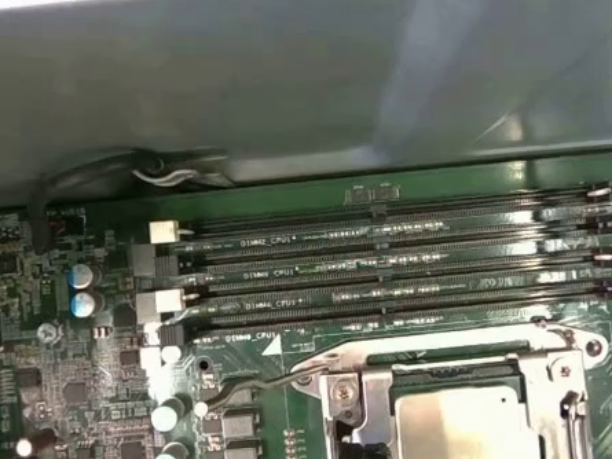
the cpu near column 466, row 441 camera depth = 16.4 cm.
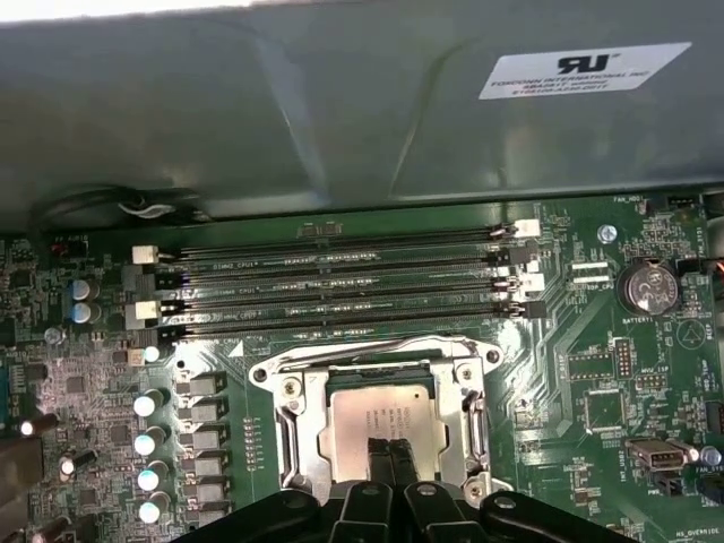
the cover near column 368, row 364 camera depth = 17.6 cm.
